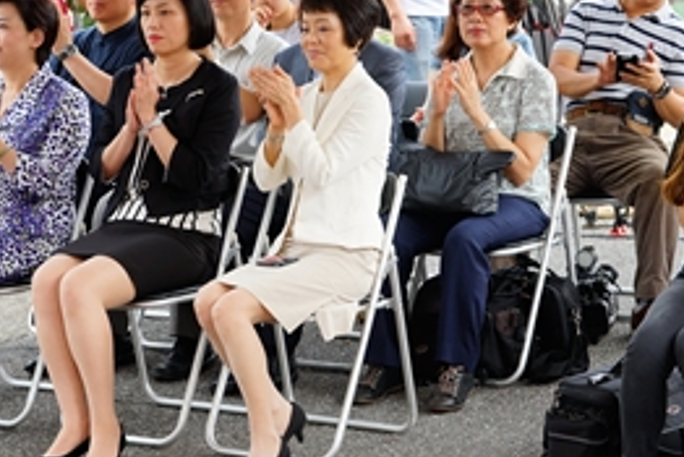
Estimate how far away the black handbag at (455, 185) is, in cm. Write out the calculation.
Edge pixels: (398, 158), (509, 164)
Real size ≈ 36.5 cm
Size in pixels = √((509 − 398)² + (164 − 158)²) = 111 px
Focal length ≈ 1830 px
Depth = focal length × real size ÷ size in pixels = 1830 × 36.5 ÷ 111 = 601.8 cm
